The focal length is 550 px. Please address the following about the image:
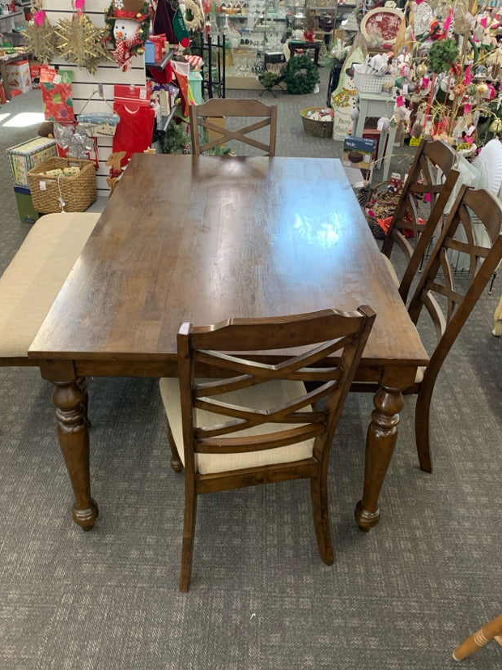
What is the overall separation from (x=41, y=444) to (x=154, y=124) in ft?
7.74

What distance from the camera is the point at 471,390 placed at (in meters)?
2.53

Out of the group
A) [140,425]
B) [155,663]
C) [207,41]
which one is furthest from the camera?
[207,41]

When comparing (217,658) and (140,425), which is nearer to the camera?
(217,658)

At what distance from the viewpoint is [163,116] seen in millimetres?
3908

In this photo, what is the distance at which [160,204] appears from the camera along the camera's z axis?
221 cm

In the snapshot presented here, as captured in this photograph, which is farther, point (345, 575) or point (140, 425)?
point (140, 425)

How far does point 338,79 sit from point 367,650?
227 inches

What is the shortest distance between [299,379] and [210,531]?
849mm

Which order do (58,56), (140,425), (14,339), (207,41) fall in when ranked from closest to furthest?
(14,339) < (140,425) < (58,56) < (207,41)

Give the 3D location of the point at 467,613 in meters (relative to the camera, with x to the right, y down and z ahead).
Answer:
(0.66, 0.84, 1.68)

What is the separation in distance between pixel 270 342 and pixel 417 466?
1.26 metres

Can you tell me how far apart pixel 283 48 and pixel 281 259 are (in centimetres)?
661

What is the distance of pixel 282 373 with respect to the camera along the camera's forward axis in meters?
1.21

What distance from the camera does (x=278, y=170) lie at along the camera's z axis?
260cm

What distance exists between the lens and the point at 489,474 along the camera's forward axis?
2.12 metres

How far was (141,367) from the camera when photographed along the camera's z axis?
150 cm

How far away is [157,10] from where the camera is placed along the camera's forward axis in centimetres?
389

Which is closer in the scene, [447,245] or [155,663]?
[155,663]

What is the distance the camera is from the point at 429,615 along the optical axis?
65.9 inches

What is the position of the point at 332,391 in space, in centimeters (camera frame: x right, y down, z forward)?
(21, 14, 139)

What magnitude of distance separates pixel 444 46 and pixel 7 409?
284 centimetres

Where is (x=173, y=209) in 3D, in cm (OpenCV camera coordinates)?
(-31, -50, 217)
